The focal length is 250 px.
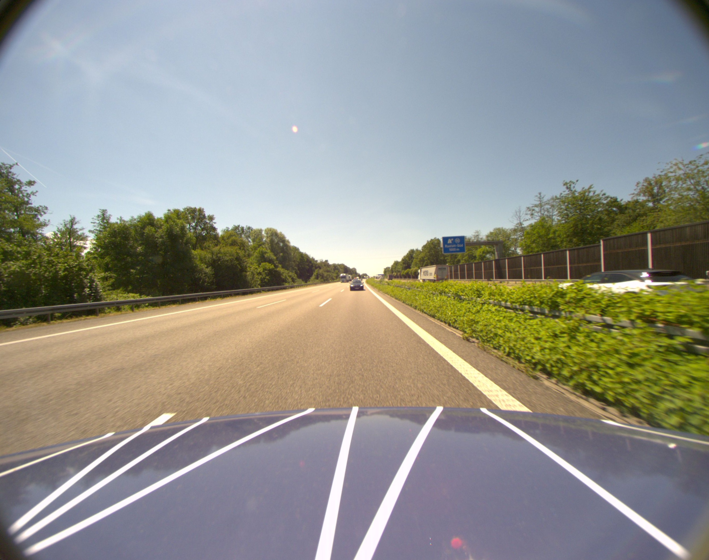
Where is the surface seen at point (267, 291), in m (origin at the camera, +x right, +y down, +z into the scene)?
(-13.16, 1.29, 37.06)

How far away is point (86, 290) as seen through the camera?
15.2m

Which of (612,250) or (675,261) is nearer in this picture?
(675,261)

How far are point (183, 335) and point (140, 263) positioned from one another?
18.5 metres

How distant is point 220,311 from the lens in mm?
14185

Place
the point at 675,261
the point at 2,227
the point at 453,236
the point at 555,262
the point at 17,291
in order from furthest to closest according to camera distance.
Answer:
the point at 453,236 > the point at 555,262 > the point at 2,227 > the point at 675,261 > the point at 17,291

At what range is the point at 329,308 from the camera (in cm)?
1452

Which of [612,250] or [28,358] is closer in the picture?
[28,358]

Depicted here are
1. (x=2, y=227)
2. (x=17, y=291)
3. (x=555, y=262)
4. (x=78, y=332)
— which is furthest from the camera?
(x=555, y=262)

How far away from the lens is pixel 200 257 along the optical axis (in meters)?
28.7

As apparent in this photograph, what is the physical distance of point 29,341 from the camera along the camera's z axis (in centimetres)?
782

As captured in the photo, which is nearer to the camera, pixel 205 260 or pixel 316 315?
pixel 316 315

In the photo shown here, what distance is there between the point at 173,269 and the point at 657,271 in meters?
40.7

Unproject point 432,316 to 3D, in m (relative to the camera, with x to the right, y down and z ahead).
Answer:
(3.00, 1.34, 9.81)

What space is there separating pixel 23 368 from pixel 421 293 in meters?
14.4

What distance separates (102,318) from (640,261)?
126 ft

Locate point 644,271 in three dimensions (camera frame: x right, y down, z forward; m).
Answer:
(24.75, -0.95, 21.38)

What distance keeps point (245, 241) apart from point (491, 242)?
199 feet

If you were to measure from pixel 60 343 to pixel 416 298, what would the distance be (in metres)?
13.9

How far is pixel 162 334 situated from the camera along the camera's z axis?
27.0 ft

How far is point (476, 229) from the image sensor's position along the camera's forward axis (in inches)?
2311

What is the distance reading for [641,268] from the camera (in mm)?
21553

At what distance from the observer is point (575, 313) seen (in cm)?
480
